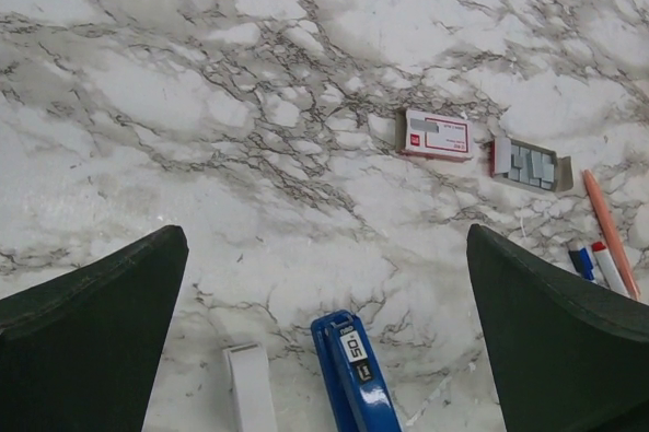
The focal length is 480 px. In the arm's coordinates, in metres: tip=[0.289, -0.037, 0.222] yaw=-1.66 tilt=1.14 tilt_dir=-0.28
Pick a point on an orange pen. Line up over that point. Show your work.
Orange pen: at (597, 196)
Spot straight below the gripper: (223, 265)
Error right in the picture ≈ 0.367 m
Error up in the picture ≈ 0.072 m
Picture right, in the arm's axes = (cos(yaw), sin(yaw)) = (cos(-1.66), sin(-1.66)) = (-0.089, -0.996)
Picture up, in the arm's axes = (-sin(yaw), cos(yaw)) = (0.996, -0.089)
Move = error right * picture right + error up * picture up = 0.367 * (-0.089, -0.996) + 0.072 * (0.996, -0.089) = (0.039, -0.372) m
Target = tip + move = (0.289, -0.037) + (0.039, -0.372) = (0.328, -0.409) m
Length of the move = sqrt(0.039^2 + (-0.372)^2) = 0.374 m
Lined up to begin with (within 0.02 m)? 0.374 >= 0.02, so no
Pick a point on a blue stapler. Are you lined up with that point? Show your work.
Blue stapler: at (355, 383)
Spot straight below the gripper: (223, 265)
Error right in the picture ≈ 0.084 m
Error up in the picture ≈ -0.078 m
Picture right, in the arm's axes = (cos(yaw), sin(yaw)) = (cos(-1.66), sin(-1.66)) = (-0.089, -0.996)
Picture up, in the arm's axes = (-sin(yaw), cos(yaw)) = (0.996, -0.089)
Move = error right * picture right + error up * picture up = 0.084 * (-0.089, -0.996) + (-0.078) * (0.996, -0.089) = (-0.085, -0.077) m
Target = tip + move = (0.289, -0.037) + (-0.085, -0.077) = (0.204, -0.114) m
Length of the move = sqrt((-0.085)^2 + (-0.077)^2) = 0.115 m
Lined up (within 0.02 m)? 0.115 >= 0.02, so no
